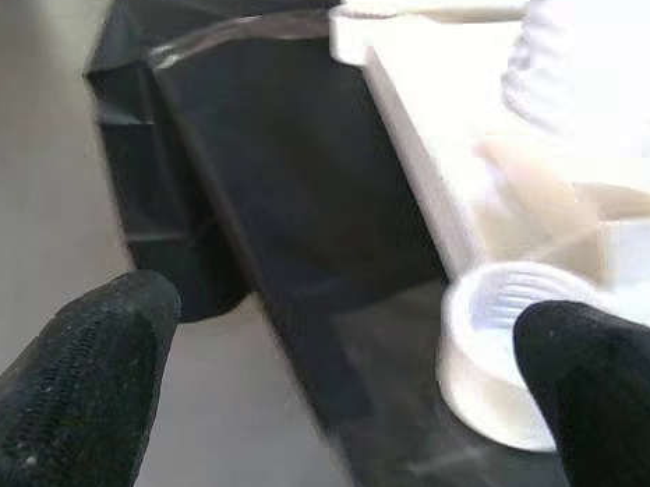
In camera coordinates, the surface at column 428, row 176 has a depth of 27.0 cm.
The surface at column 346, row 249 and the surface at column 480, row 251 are 6.8 cm apart.
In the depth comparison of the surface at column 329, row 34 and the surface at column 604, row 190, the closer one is the surface at column 604, row 190.
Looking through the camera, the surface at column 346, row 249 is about 26.4 cm away.
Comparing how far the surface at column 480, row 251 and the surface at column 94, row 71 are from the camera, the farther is the surface at column 94, row 71.
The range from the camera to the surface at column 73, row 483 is 6.2 cm.
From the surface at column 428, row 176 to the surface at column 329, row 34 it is 24.6 cm.
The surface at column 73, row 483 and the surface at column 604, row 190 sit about 24.0 cm from each other.
